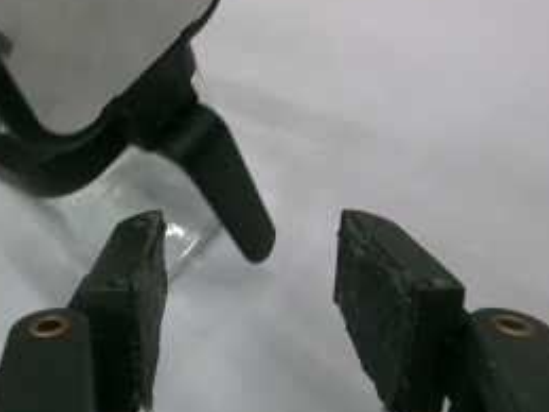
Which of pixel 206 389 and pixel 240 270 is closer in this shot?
pixel 206 389

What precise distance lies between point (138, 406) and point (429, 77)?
0.204 metres

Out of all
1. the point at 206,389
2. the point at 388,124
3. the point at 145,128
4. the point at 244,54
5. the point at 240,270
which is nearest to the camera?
the point at 145,128

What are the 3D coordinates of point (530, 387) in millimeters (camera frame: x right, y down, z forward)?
(31, 22, 60)

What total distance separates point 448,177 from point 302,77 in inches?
3.79

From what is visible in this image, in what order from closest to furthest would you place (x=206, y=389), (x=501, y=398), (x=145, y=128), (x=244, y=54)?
(x=501, y=398), (x=145, y=128), (x=206, y=389), (x=244, y=54)

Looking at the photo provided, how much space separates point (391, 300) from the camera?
7.9cm

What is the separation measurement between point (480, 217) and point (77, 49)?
0.146 meters

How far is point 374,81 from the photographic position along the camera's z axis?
233mm

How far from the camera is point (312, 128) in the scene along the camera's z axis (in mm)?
221

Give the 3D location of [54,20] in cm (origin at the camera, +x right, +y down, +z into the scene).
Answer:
(-3.9, -3.3, 7.8)

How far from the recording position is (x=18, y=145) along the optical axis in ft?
0.400

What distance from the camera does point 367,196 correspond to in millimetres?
191

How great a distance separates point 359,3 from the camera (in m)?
0.279

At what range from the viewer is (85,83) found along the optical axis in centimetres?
9.0

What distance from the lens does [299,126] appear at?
0.734ft

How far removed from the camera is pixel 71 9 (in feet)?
0.263

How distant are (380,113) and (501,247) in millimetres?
82

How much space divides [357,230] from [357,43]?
186 mm

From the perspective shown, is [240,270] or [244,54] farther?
[244,54]

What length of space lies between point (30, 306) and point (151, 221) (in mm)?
132

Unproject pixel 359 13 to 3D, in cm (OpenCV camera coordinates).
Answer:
(4.7, -10.8, 27.2)

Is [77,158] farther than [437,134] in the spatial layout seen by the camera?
No
